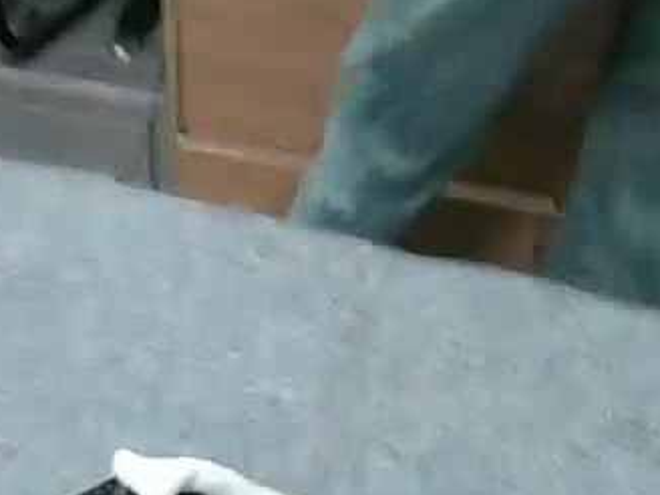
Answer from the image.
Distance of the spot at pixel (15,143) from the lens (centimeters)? 146.0 cm.
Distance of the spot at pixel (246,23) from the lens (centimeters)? 105.7 cm.
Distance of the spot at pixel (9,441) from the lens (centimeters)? 32.8 cm.
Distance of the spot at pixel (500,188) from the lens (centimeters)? 116.3 cm.
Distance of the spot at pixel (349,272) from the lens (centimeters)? 40.3 cm.
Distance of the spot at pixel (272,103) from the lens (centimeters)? 112.8 cm.
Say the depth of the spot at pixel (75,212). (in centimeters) 41.4 cm.
